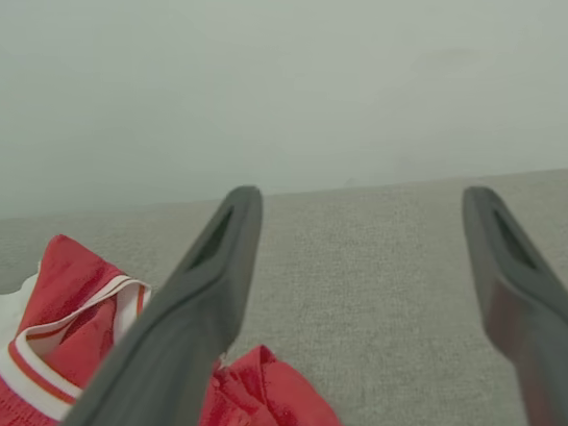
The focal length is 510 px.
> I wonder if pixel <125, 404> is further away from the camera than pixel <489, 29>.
No.
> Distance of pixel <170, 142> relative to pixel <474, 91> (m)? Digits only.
0.383
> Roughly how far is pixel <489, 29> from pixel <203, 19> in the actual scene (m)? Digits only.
0.324
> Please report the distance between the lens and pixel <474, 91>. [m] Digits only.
0.574
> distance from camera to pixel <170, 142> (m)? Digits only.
0.664
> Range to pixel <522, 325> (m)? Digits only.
0.074
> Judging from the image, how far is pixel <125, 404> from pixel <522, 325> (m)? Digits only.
0.056
